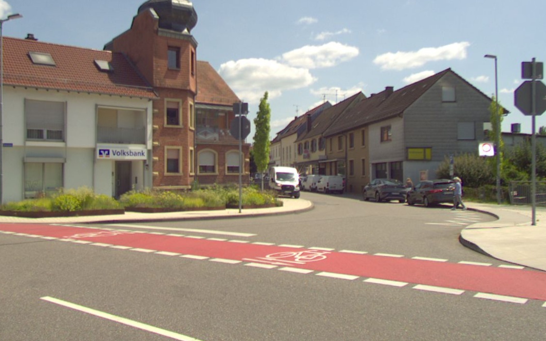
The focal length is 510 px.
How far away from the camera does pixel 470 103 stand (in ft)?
139

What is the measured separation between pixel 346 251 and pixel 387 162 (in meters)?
35.6

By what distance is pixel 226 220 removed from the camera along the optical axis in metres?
18.0

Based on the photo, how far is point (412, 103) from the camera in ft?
136

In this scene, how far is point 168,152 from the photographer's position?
30.3m

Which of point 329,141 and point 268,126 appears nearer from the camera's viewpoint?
point 268,126

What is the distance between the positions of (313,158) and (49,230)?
56395 mm

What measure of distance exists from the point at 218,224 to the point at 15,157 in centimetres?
1408

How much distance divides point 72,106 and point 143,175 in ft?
18.7

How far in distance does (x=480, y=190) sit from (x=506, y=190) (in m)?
1.62

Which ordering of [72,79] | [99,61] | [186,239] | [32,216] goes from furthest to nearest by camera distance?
[99,61]
[72,79]
[32,216]
[186,239]

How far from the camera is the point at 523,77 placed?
14.5 meters

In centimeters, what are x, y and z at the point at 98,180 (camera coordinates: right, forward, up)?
(-972, 2749, -55)

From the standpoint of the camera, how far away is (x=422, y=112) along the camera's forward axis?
41.8 metres

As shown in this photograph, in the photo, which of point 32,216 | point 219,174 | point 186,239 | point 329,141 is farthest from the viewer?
point 329,141

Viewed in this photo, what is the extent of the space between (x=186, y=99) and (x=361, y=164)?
24.4 meters

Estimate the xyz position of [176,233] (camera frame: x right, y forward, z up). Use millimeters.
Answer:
(-2499, 13117, -1589)

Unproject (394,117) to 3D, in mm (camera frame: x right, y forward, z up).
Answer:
(9357, 42268, 4098)

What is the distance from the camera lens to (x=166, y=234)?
42.1 feet

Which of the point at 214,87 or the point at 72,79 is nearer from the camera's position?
the point at 72,79

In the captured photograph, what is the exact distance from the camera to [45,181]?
85.6 ft

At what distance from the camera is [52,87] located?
25.2 m

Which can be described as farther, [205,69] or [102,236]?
[205,69]
